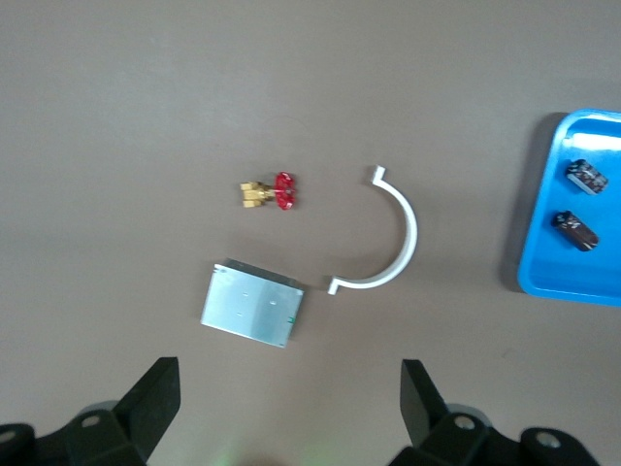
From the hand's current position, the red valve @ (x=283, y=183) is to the left.
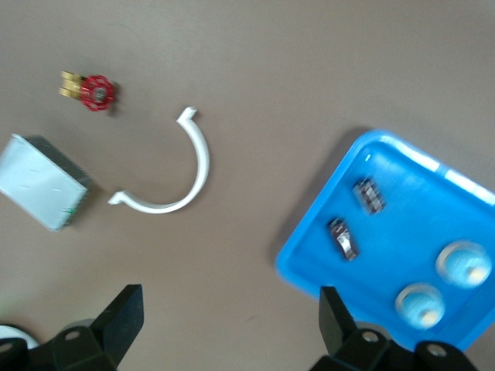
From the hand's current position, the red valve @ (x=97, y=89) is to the left.
